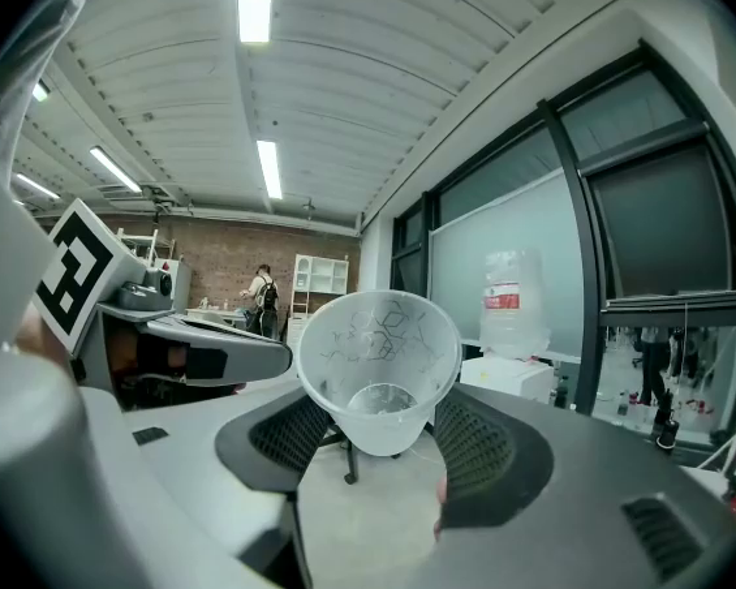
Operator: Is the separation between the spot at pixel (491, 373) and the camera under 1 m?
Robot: Yes
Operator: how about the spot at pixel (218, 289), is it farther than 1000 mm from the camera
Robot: Yes
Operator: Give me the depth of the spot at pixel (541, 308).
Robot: Roughly 60.1 cm.
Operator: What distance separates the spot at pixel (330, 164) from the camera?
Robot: 238.3 cm from the camera.
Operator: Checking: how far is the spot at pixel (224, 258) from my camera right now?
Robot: The spot at pixel (224, 258) sits about 332.6 cm away.
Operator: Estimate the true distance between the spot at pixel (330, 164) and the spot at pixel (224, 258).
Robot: They're about 264.1 cm apart.
